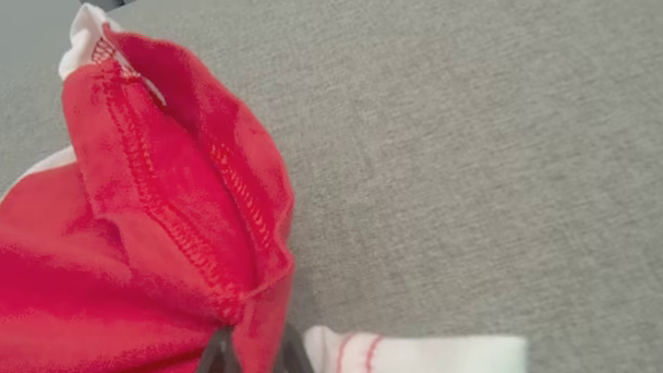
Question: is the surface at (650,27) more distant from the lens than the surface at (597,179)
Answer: Yep

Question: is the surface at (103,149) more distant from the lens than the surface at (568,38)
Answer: Nope

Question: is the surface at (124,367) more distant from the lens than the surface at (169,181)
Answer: Nope

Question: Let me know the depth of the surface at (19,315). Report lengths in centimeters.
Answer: Approximately 12.1 cm

